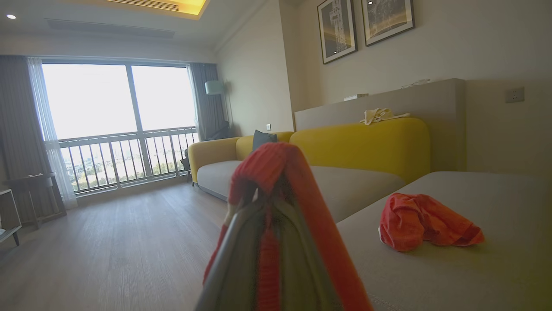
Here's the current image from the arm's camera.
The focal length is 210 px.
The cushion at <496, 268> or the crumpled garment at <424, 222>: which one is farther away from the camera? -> the crumpled garment
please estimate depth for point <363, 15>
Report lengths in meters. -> 1.90 m
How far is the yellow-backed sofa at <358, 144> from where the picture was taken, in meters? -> 1.45 m
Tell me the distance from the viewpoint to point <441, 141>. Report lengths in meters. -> 1.29 m
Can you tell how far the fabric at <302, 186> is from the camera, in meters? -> 0.09 m
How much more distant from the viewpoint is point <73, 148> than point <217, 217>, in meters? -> 0.84 m
